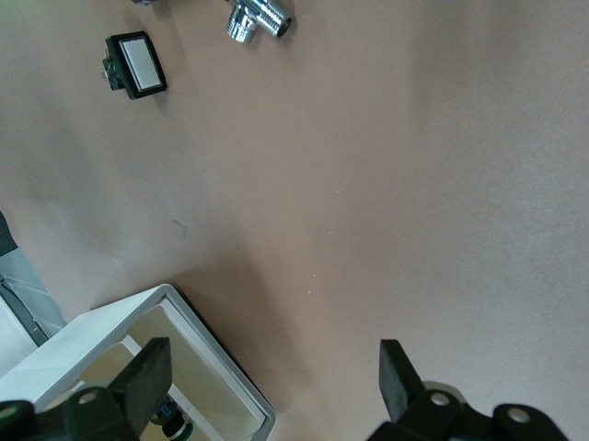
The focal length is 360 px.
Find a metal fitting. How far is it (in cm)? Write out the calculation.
Position in the image: (250, 14)
Edges: (229, 21), (292, 21)
Size in the image = 292 − 229 = 63 px
Physical size ≈ 4.5 cm
Distance = focal length × physical size / size in the image = 360 × 4.5 / 63 = 25.7 cm
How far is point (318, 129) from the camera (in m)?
0.28
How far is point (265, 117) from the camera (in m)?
0.29
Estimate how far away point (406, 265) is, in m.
0.30
